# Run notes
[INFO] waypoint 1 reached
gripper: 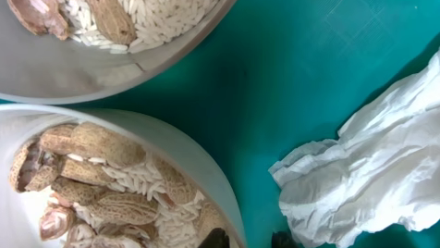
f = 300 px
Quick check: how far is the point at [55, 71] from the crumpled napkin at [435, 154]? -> 5.0 inches
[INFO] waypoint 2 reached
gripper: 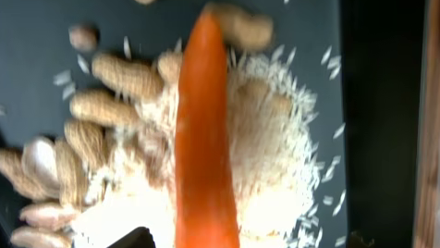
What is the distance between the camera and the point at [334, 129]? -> 5.8 inches
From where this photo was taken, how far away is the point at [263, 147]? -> 5.5 inches
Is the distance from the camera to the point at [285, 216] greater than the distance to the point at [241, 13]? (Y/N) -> Y
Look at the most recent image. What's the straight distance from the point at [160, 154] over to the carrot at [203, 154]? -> 1.2 inches
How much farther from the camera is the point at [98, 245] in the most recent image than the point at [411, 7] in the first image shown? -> 1.9 inches
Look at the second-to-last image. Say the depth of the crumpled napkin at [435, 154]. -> 3.8 inches
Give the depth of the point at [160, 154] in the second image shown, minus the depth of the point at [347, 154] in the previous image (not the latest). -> 1.1 inches
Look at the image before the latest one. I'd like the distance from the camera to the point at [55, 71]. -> 3.9 inches
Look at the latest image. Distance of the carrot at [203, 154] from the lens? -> 4.3 inches
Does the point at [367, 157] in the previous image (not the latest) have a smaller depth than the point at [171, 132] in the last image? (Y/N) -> Y
